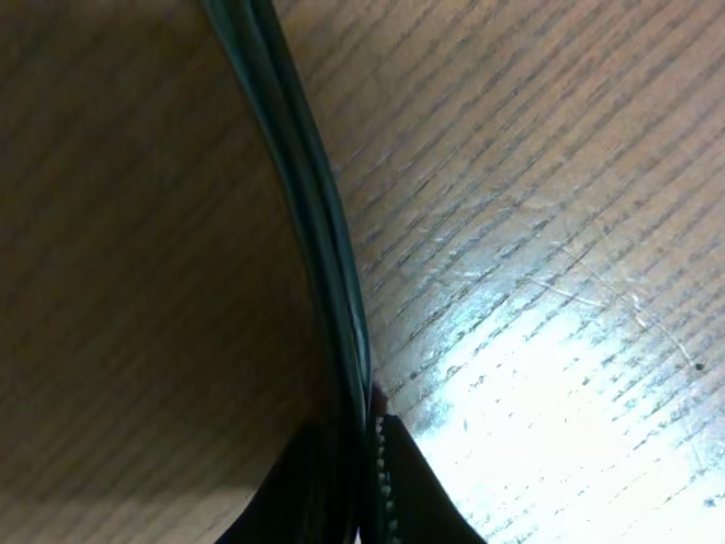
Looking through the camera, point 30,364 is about 8.7 cm away.
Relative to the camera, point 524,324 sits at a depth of 9.4 cm.
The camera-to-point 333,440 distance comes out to 9.4 cm.
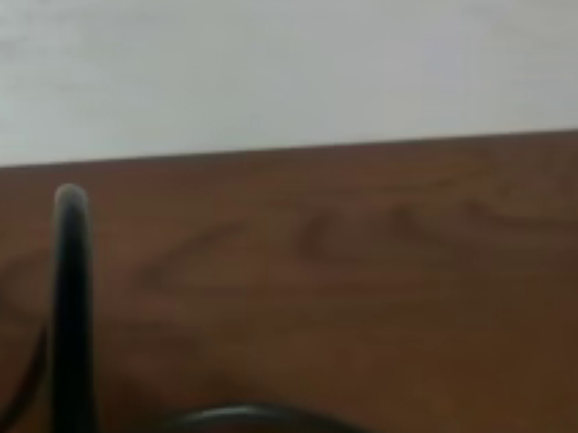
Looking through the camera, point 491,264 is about 75.3 cm away.
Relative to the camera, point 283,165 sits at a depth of 73.1 cm.
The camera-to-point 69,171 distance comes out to 64.3 cm.
